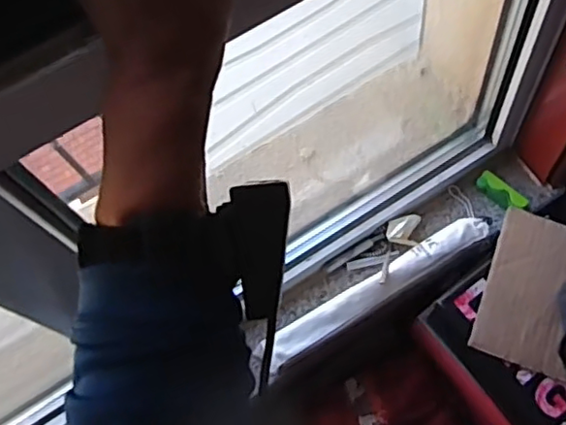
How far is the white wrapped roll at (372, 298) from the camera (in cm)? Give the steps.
Endpoints: (270, 365), (486, 219)
Real size: about 34.8 cm
Apparent size = sqrt((486 - 270)^2 + (365 - 219)^2) = 261 px
Focal length: about 620 px
Depth = focal length * real size / apparent size = 620 * 34.8 / 261 = 82.7 cm
